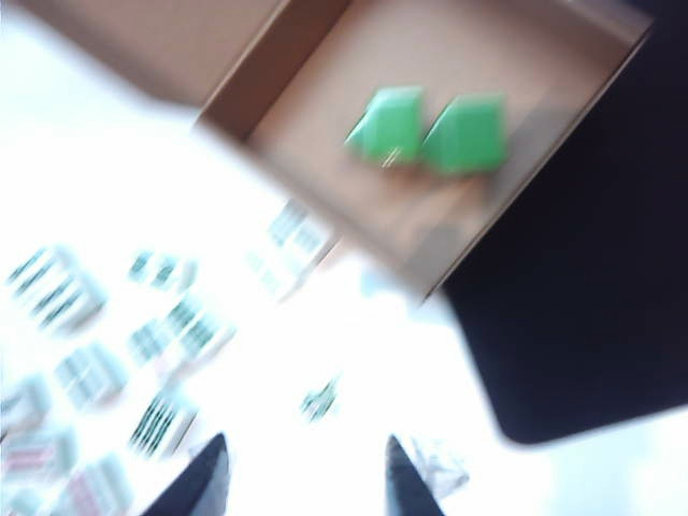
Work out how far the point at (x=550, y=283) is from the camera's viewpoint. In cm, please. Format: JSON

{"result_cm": 32.3}

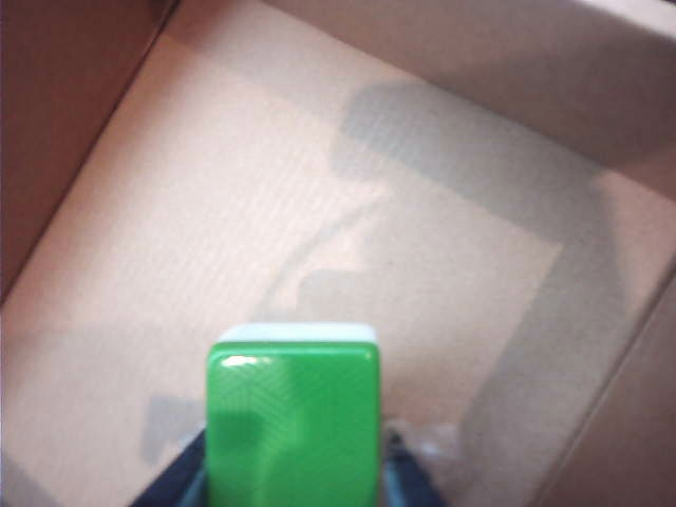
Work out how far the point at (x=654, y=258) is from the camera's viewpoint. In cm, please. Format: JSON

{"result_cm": 12.6}

